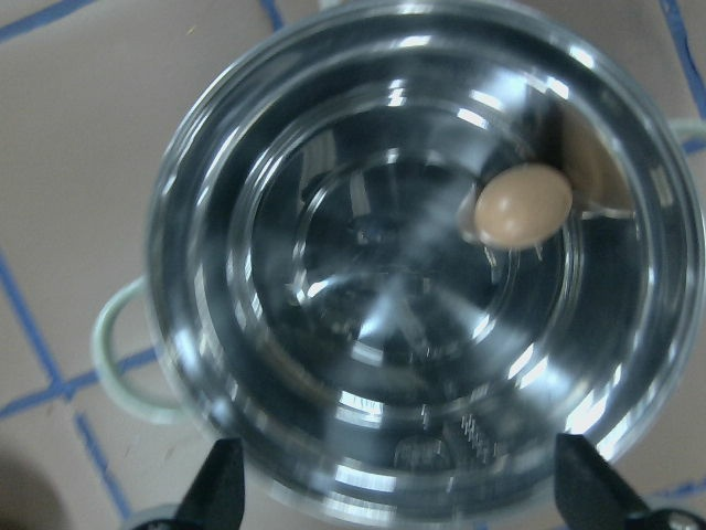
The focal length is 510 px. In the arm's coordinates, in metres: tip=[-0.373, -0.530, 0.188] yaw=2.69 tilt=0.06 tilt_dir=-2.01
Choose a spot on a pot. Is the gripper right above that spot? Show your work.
Pot: pixel (398, 367)
Where the gripper would land: (379, 348)
Offset right in the image ≈ 0.012 m
Offset up in the image ≈ -0.011 m
Image right, in the arm's axes = (cos(yaw), sin(yaw)) = (cos(2.69), sin(2.69)) = (-0.900, 0.436)
Image up, in the arm's axes = (-sin(yaw), cos(yaw)) = (-0.436, -0.900)
Move = offset right × image right + offset up × image up = 0.012 × (-0.900, 0.436) + (-0.011) × (-0.436, -0.900) = (-0.006, 0.015) m
Target = tip + move = (-0.373, -0.530) + (-0.006, 0.015) = (-0.379, -0.515) m
Length of the move = √((-0.006)² + 0.015²) = 0.016 m
Lined up (within 0.02 m)? 0.016 < 0.02, so yes
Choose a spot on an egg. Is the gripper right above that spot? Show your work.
Egg: pixel (523, 204)
Where the gripper would land: (379, 348)
Offset right in the image ≈ 0.077 m
Offset up in the image ≈ 0.083 m
Image right, in the arm's axes = (cos(yaw), sin(yaw)) = (cos(2.69), sin(2.69)) = (-0.900, 0.436)
Image up, in the arm's axes = (-sin(yaw), cos(yaw)) = (-0.436, -0.900)
Move = offset right × image right + offset up × image up = 0.077 × (-0.900, 0.436) + 0.083 × (-0.436, -0.900) = (-0.105, -0.041) m
Target = tip + move = (-0.373, -0.530) + (-0.105, -0.041) = (-0.478, -0.571) m
Length of the move = √((-0.105)² + (-0.041)²) = 0.113 m
Lined up (within 0.02 m)? 0.113 ≥ 0.02, so no
